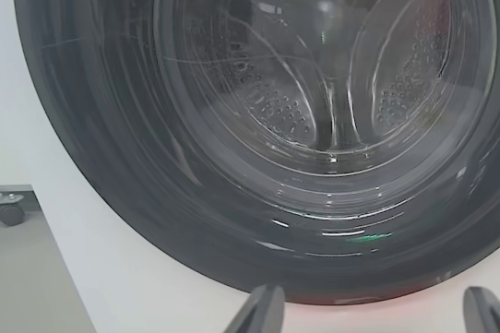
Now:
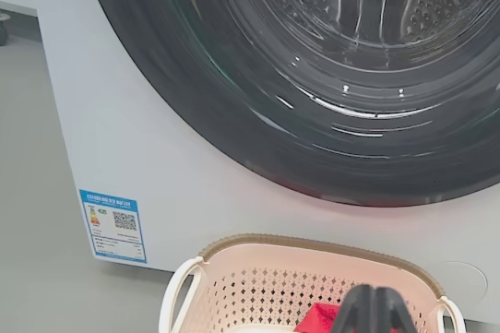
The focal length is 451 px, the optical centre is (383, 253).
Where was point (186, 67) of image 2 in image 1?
[183, 220]
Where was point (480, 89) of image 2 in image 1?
[456, 167]
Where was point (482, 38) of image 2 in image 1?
[445, 121]
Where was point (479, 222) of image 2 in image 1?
[493, 285]
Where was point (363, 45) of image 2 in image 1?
[342, 155]
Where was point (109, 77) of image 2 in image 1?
[117, 244]
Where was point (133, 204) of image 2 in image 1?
out of view
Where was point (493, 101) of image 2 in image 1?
[471, 176]
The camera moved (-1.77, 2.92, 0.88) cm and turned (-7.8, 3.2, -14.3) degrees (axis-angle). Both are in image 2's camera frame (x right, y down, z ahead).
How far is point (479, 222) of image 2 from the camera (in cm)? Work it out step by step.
Match in image 1: (493, 285)
Lens distortion: small
Corrected for the turn = (493, 285) rotated by (7.8, -3.2, 14.3) degrees = (463, 247)
Shift in y = 247 - 222 = 25 px
Pixels from centre = 247 - 253 = -6 px
Depth = (focal length · move down - pixels from centre · move ahead) / shift = (451 · 2.92 - (-6) · 0.88) / 25 = (1316.92 - (-5.28)) / 25 = 1322.2 / 25 = 52.9 cm
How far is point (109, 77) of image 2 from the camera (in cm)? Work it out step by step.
Match in image 1: (117, 244)
Lens distortion: too large to triangulate
Depth by eye ≈ 43.0 cm
